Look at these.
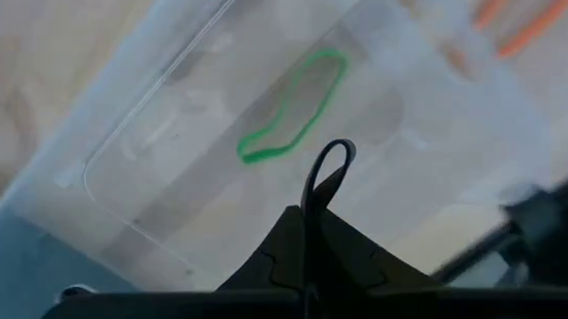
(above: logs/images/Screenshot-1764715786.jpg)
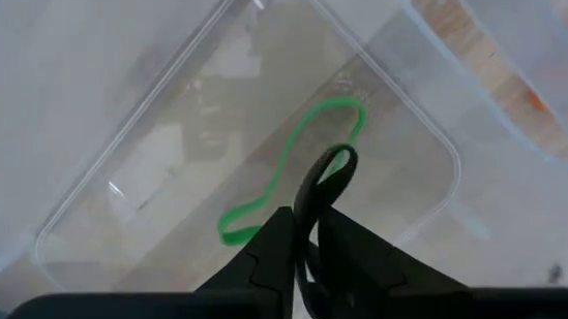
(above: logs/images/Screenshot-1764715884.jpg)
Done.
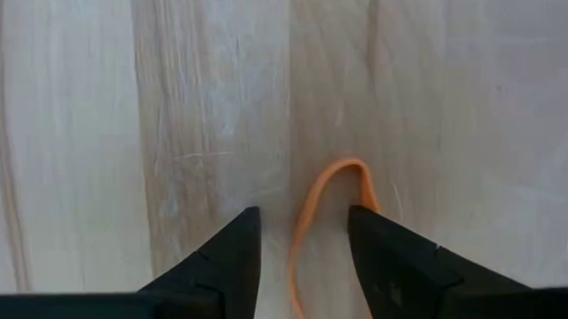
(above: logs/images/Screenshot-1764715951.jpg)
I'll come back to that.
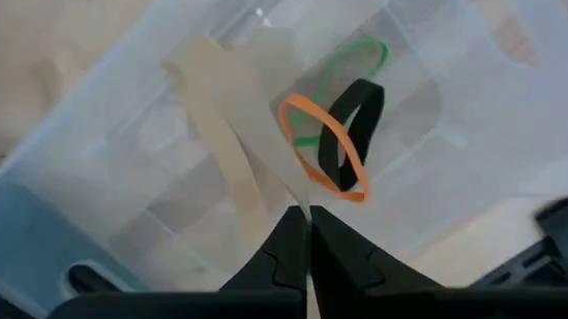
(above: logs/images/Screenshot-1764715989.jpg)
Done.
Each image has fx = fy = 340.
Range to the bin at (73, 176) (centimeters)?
18.8

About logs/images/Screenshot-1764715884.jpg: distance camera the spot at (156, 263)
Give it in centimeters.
15.8

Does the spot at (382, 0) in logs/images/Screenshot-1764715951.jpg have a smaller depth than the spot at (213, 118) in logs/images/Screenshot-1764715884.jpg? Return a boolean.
True

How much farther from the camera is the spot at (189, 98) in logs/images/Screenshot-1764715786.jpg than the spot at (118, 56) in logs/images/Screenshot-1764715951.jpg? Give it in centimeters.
8.6

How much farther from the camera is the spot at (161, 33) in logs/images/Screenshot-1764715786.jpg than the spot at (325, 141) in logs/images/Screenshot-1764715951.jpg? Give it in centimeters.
6.3

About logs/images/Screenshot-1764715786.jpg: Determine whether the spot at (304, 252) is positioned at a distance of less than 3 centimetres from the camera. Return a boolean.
False

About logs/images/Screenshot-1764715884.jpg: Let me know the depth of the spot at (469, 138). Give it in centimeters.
13.3

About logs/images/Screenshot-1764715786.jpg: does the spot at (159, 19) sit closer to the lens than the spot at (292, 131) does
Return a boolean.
True

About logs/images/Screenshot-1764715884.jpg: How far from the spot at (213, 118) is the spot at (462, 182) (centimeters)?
10.5

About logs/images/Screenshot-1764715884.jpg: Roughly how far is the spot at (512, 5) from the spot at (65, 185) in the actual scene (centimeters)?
18.8

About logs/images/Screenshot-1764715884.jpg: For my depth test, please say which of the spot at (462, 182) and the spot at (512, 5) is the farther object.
spot at (462, 182)

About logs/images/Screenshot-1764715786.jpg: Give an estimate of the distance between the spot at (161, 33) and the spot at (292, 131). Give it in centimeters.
8.5

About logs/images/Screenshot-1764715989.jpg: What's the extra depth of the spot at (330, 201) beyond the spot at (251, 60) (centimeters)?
3.1

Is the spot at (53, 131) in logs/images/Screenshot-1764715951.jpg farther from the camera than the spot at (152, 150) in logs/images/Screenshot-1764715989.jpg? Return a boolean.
False

